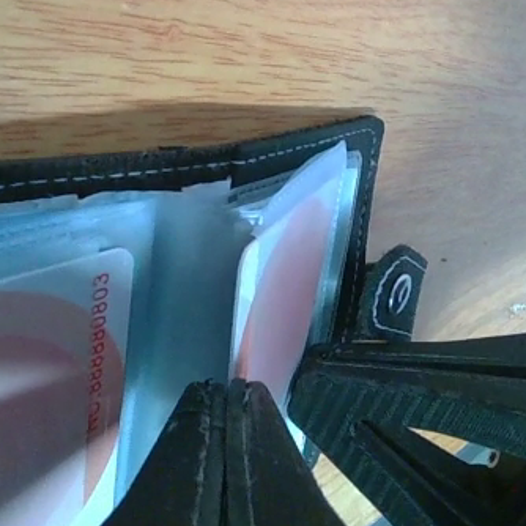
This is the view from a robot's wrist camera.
### Q: in the gripper frame, how should the end effector translate to align with the card holder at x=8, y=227? Reply in plain English.
To face the card holder head-on, the hand should translate 2.8 cm left and 3.5 cm up.

